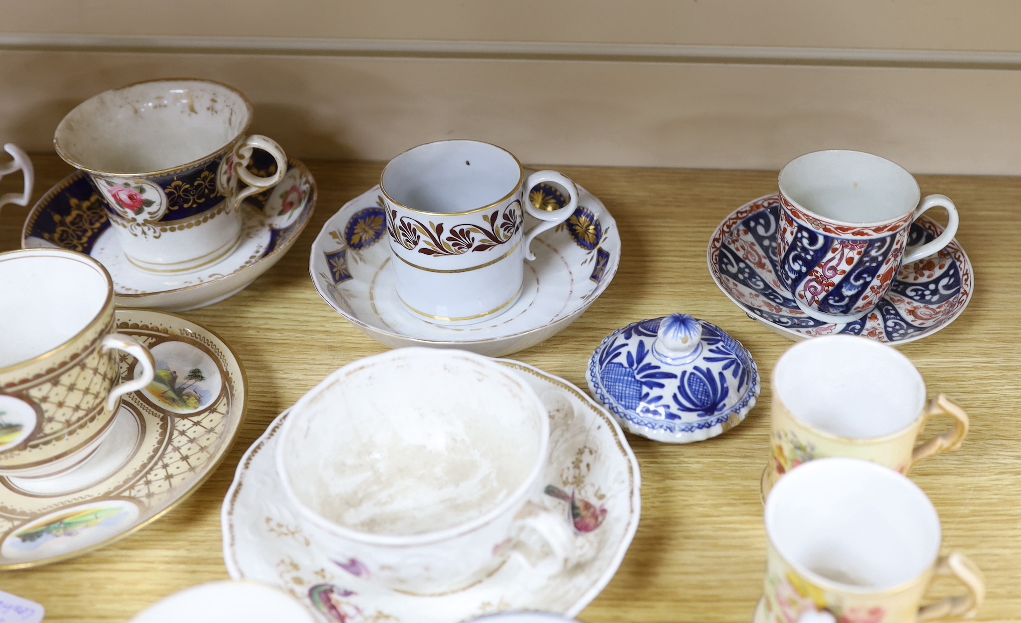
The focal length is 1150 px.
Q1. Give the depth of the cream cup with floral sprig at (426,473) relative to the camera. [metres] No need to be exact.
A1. 0.43

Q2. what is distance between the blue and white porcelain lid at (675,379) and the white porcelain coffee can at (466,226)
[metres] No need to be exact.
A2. 0.10

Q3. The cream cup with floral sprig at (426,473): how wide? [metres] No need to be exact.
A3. 0.09

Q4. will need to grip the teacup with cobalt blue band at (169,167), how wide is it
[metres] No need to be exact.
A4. 0.09

